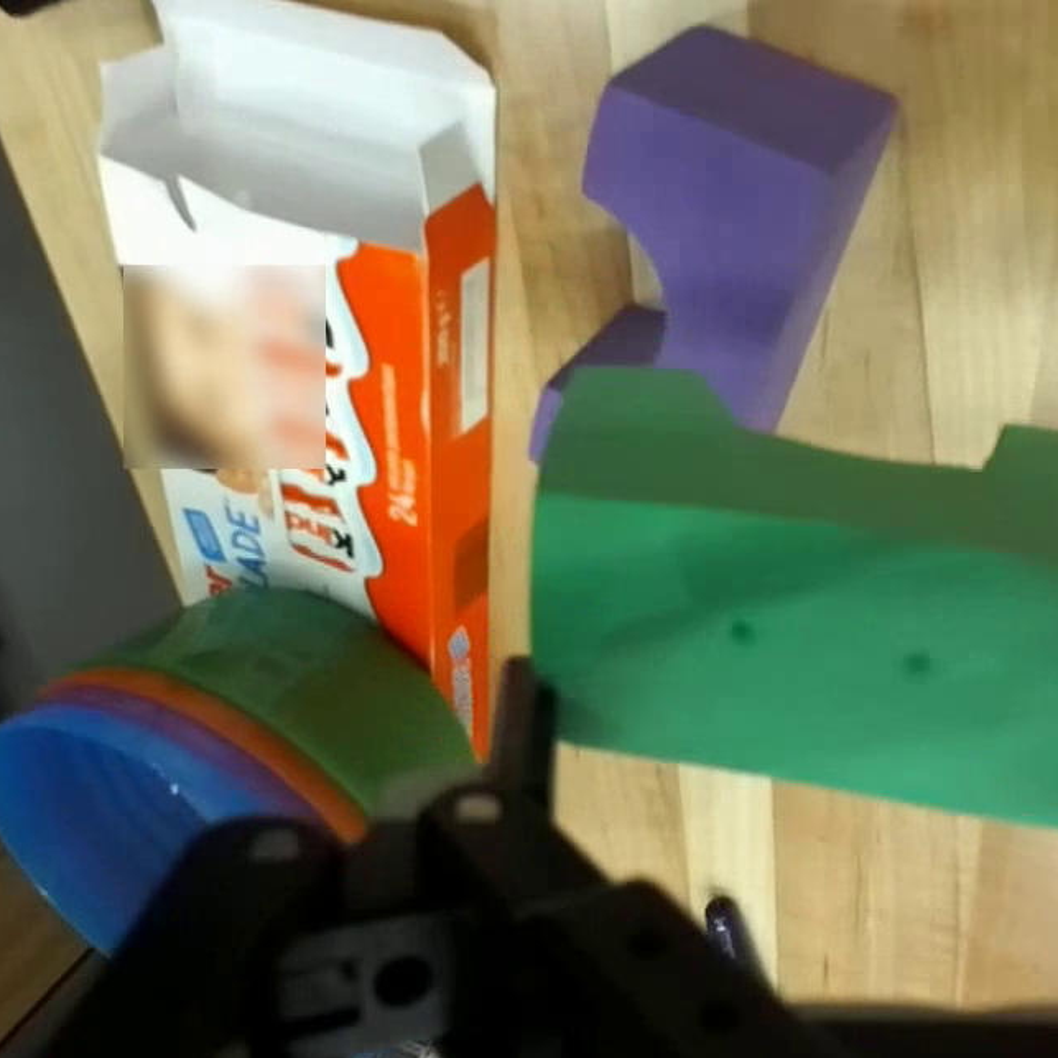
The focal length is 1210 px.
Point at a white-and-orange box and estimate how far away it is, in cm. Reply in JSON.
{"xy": [305, 117], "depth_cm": 25.1}
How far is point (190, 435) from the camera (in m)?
0.289
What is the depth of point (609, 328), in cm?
24.2
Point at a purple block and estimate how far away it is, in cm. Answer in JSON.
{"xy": [736, 150], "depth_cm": 17.4}
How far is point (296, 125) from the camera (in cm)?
25.0
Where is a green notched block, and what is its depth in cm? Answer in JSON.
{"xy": [853, 622], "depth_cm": 13.5}
